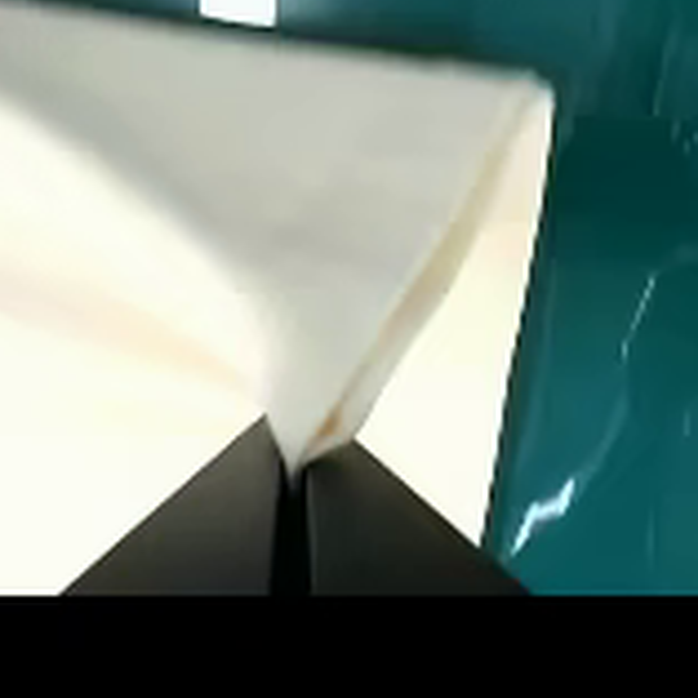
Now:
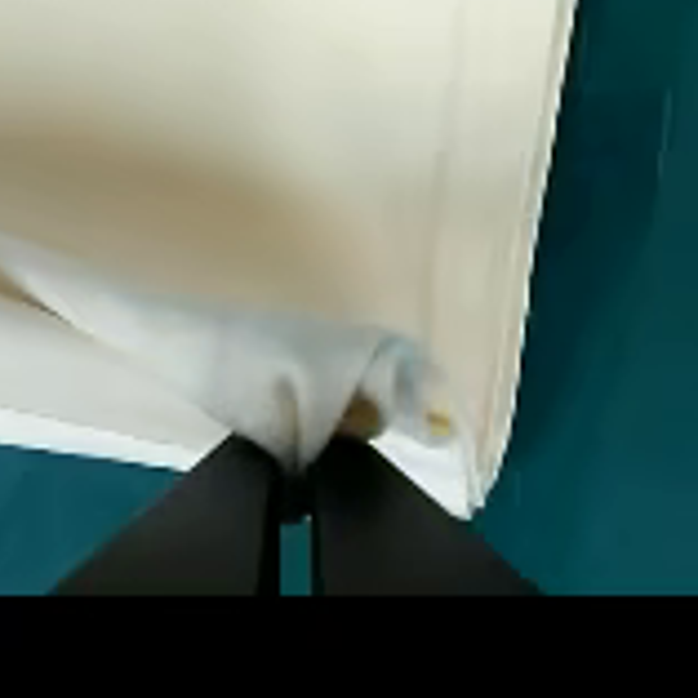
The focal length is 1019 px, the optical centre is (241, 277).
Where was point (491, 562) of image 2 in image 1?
on the gripper
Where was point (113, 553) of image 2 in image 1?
on the gripper
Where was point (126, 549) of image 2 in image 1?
on the gripper
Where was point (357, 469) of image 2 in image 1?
on the gripper
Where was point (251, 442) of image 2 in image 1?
on the gripper
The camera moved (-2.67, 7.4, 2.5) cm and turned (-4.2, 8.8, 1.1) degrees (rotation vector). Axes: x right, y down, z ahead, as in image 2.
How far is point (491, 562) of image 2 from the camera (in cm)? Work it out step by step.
Match in image 1: it moves with the camera, so can't triangulate
Depth by eye: about 11.0 cm
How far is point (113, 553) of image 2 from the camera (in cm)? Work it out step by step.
Match in image 1: it moves with the camera, so can't triangulate
Depth by eye: about 11.3 cm
